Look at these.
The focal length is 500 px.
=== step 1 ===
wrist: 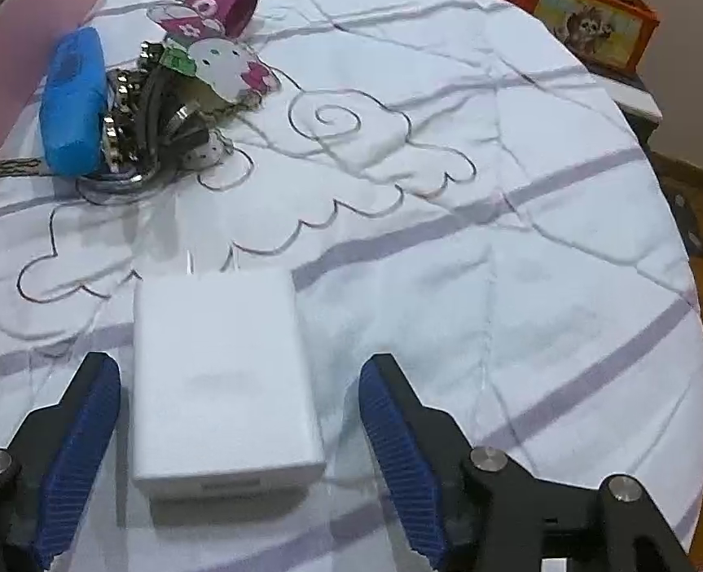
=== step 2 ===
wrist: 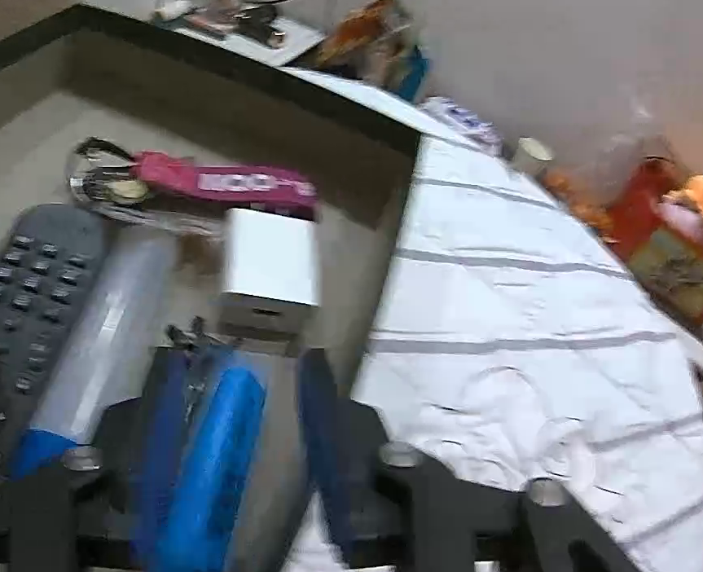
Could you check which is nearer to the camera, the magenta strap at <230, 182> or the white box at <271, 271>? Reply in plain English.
Comparing the magenta strap at <230, 182> and the white box at <271, 271>, the smaller distance from the camera belongs to the white box.
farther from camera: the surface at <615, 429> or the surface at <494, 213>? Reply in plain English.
Given the surface at <615, 429> and the surface at <494, 213>, the farther one from the lens is the surface at <494, 213>.
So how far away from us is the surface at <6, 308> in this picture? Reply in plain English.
The scene depth at the surface at <6, 308> is 15.4 centimeters.
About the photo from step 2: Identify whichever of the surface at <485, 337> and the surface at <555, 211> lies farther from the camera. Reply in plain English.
Of the two, the surface at <485, 337> and the surface at <555, 211>, the farther is the surface at <555, 211>.
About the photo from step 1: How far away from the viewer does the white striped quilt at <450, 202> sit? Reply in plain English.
The range from the camera to the white striped quilt at <450, 202> is 16.5 centimeters.
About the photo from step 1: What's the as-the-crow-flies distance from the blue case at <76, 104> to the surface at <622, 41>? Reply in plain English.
Measured point to point, the blue case at <76, 104> and the surface at <622, 41> are 109.1 centimeters apart.
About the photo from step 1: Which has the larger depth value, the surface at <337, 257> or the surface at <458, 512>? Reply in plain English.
Of the surface at <337, 257> and the surface at <458, 512>, the one sitting further away is the surface at <337, 257>.
